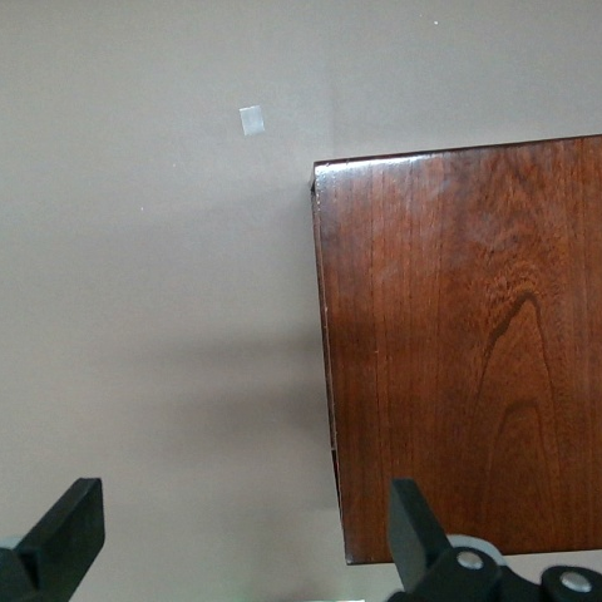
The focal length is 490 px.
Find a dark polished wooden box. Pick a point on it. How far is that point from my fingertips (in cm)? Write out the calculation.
Where the fingertips would meet: pixel (246, 490), depth ≈ 16.4 cm
Dark polished wooden box: pixel (487, 272), depth ≈ 37.4 cm
Forward = object depth − fingertip depth = 37.4 − 16.4 = 21.0 cm
Right of the fingertips ≈ 17.2 cm
Down from the fingertips ≈ -8.8 cm
Straight-line distance = √(forward² + right² + down²) = √(21.0² + 17.2² + (-8.8)²) = 28.5 cm
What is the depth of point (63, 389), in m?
0.623
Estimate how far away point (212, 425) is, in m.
0.624
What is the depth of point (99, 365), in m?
0.616
